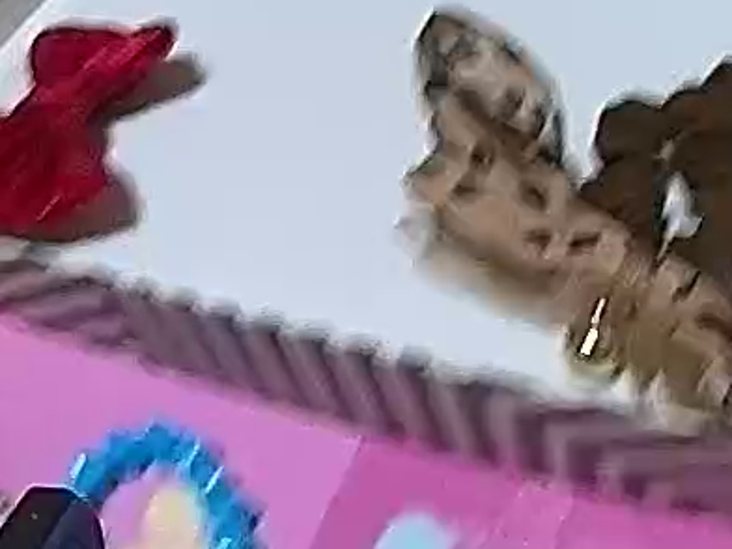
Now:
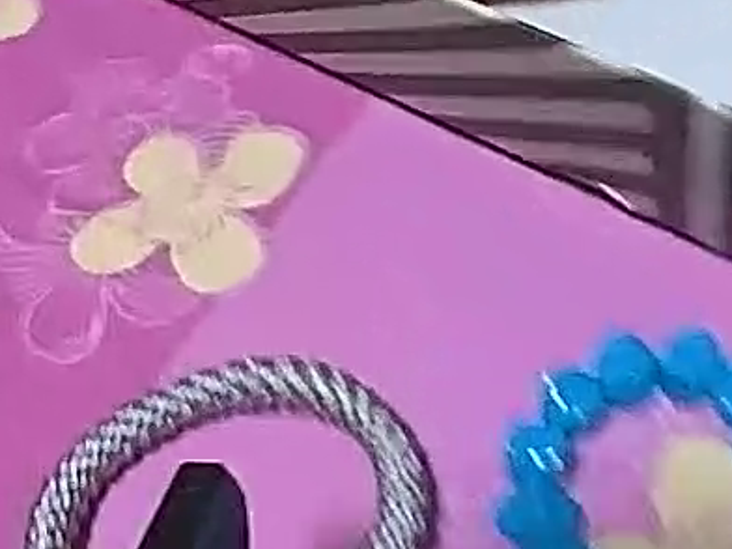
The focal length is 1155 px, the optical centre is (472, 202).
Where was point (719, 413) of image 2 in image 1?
[178, 471]
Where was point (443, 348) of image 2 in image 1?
[30, 459]
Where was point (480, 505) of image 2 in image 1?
hidden
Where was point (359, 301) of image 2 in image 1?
out of view
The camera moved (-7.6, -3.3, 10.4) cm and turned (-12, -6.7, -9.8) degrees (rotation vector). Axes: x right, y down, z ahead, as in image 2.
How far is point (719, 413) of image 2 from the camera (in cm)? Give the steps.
Same point in image 1: (178, 471)
Lens distortion: too large to triangulate
Estimated depth ≈ 16.3 cm
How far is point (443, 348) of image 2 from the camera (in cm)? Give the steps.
Same point in image 1: (30, 459)
Lens distortion: too large to triangulate
Estimated depth ≈ 17.5 cm
